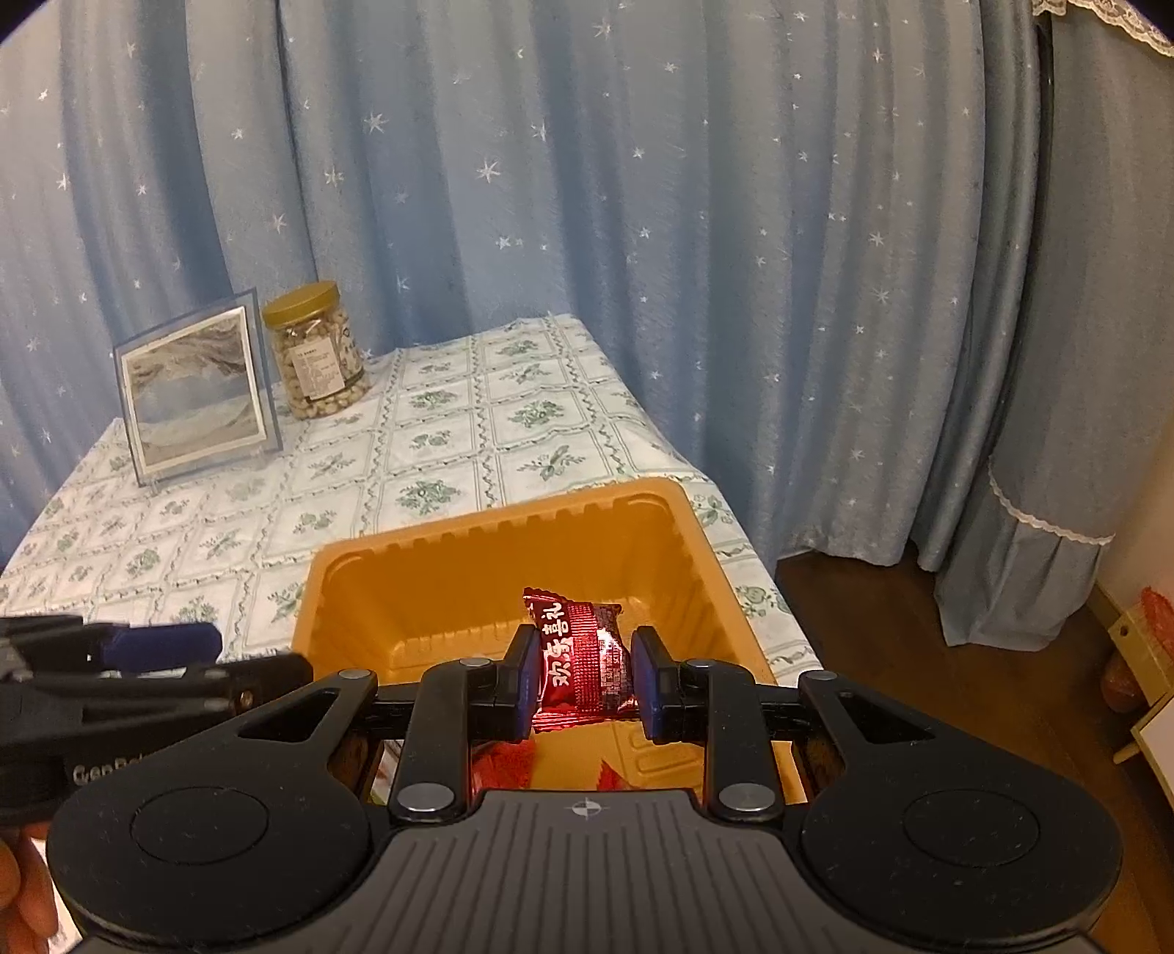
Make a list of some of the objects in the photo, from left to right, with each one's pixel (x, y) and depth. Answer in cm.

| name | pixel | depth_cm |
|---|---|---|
| glass picture frame | [195, 391] | 47.0 |
| jar with yellow lid | [321, 369] | 54.2 |
| orange plastic bin | [396, 605] | 30.5 |
| blue curtain | [789, 227] | 67.3 |

